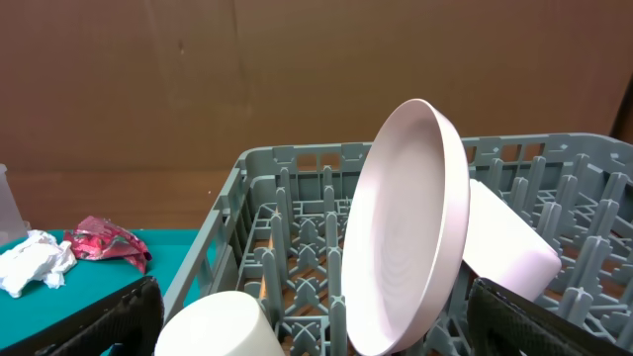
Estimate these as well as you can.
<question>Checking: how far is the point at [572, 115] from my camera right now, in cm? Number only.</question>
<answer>56.5</answer>
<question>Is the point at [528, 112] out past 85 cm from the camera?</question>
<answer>No</answer>
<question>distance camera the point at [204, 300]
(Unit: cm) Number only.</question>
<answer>19.1</answer>
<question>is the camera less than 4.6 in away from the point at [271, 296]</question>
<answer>No</answer>
